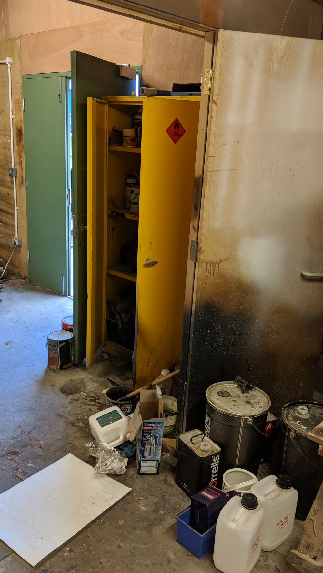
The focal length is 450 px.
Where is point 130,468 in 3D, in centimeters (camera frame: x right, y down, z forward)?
(-16, 96, 238)

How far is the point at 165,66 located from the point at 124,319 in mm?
1855

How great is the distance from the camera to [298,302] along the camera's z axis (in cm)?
250

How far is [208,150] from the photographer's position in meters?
2.07

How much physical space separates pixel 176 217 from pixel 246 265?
2.35 ft

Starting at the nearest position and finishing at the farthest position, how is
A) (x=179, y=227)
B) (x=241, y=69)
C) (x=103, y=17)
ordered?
(x=241, y=69) → (x=179, y=227) → (x=103, y=17)

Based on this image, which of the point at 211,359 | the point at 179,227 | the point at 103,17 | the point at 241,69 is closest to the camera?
the point at 241,69

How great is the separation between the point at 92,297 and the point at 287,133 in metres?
1.64

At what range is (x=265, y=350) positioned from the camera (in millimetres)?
2521

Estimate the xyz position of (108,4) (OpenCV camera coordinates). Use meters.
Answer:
(-0.20, -1.08, 1.73)

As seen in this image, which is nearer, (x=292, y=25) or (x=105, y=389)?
(x=292, y=25)

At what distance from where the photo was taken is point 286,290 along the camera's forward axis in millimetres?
2448

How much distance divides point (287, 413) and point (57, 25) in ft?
12.6

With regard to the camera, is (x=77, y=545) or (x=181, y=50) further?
(x=181, y=50)

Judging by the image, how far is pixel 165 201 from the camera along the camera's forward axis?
2765 millimetres

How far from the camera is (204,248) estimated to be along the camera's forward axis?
2184 millimetres

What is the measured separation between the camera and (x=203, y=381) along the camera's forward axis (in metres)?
2.42

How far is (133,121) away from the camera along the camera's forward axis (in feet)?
10.9

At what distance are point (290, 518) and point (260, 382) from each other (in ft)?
2.46

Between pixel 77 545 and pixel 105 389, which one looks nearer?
pixel 77 545

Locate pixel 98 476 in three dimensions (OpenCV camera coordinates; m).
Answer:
(-0.32, 0.96, 2.28)

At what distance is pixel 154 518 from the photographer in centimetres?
207

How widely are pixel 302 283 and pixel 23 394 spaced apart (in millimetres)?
1887
